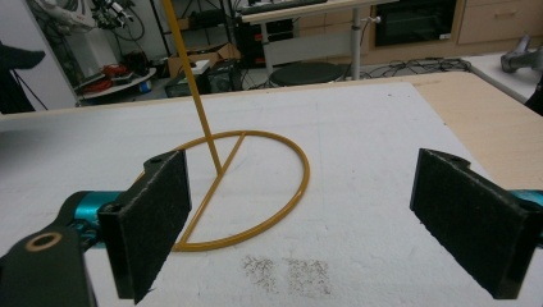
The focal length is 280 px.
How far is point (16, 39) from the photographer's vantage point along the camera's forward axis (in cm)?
183.8

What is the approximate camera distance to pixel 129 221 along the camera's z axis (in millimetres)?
64

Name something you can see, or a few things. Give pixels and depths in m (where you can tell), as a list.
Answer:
- counter [384,159]: 0.250 m
- round black stool [310,72]: 1.217 m
- yellow wire stand [222,174]
- white sheet [357,211]: 0.201 m

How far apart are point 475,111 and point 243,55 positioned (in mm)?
2723

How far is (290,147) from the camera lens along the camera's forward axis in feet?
0.942

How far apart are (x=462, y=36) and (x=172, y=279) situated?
9.399 ft

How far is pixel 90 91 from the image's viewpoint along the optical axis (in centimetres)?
251.9

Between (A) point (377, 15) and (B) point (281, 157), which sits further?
(A) point (377, 15)

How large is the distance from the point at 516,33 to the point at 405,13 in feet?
2.815

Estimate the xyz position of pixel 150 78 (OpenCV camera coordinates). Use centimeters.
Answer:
(-133.0, -82.1, 305.8)

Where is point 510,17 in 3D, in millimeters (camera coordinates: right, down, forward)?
(1854, -1055, 2148)

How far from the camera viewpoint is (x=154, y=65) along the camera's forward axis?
3043mm

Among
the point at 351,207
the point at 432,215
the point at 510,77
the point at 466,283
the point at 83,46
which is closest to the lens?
the point at 432,215

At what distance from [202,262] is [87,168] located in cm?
21.7

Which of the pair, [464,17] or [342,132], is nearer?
[342,132]

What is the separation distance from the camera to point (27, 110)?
1230 millimetres

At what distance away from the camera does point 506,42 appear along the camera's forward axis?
223.7 cm

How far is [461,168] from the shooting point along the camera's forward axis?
8.0cm
